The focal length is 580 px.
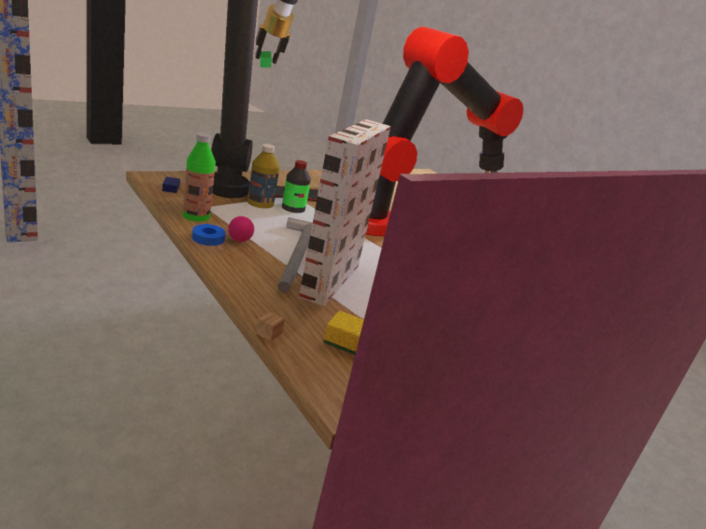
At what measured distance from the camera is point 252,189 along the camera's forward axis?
4.776 ft

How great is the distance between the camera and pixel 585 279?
92.1 centimetres

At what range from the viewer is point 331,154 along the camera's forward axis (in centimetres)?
98.3

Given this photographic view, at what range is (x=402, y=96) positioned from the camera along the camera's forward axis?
137.0cm

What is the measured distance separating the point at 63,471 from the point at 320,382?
1.174m

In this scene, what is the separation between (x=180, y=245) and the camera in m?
1.229

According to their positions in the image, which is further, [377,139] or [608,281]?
[377,139]

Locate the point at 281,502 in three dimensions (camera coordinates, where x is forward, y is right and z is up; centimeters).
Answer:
(172.7, -21.3, -71.0)

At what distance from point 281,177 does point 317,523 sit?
3.581ft

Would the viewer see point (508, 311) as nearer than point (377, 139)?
Yes

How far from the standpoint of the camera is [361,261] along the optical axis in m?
1.310

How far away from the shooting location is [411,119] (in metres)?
1.378

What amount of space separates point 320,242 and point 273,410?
1186 millimetres

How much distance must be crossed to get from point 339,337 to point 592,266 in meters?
0.423

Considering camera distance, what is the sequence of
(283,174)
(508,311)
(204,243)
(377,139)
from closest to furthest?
1. (508,311)
2. (377,139)
3. (204,243)
4. (283,174)

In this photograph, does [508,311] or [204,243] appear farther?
[204,243]

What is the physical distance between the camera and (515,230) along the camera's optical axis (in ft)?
2.455

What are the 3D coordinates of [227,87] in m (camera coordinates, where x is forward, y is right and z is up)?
(1.353, -0.294, 0.415)

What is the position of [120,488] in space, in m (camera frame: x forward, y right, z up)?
(1.659, -0.665, -0.641)

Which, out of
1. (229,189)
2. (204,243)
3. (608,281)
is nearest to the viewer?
(608,281)

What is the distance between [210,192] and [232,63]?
29.7 centimetres

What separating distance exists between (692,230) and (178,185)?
1.151 metres

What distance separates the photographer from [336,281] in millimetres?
1131
